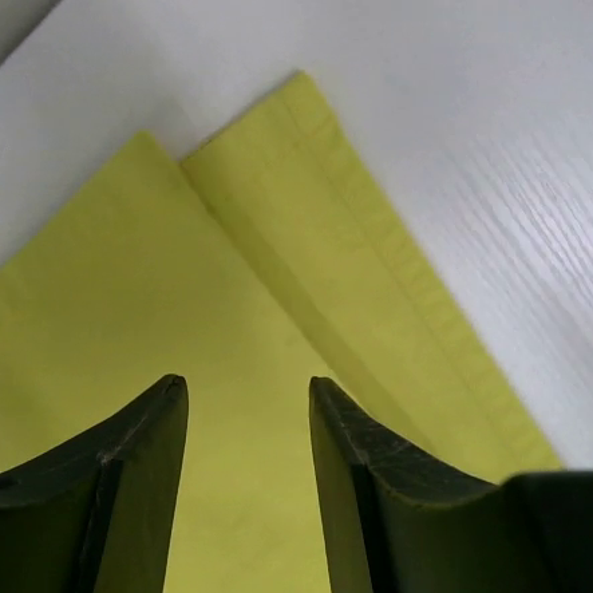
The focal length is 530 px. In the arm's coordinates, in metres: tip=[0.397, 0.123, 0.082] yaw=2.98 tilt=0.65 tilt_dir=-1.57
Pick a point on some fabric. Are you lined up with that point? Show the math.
Fabric: at (133, 291)
Where the gripper would land if it went straight down: (271, 329)
Offset right in the picture ≈ -0.057 m
Offset up in the picture ≈ 0.015 m
Picture right, in the arm's axes = (cos(yaw), sin(yaw)) = (cos(2.98), sin(2.98)) = (-0.987, 0.161)
Picture up, in the arm's axes = (-sin(yaw), cos(yaw)) = (-0.161, -0.987)
Move = offset right · picture right + offset up · picture up = -0.057 · (-0.987, 0.161) + 0.015 · (-0.161, -0.987) = (0.054, -0.024) m
New position = tip + move = (0.397, 0.123) + (0.054, -0.024) = (0.451, 0.099) m
Length of the move = √(0.054² + (-0.024)²) = 0.059 m
Lined up (within 0.02 m)? 0.059 ≥ 0.02, so no
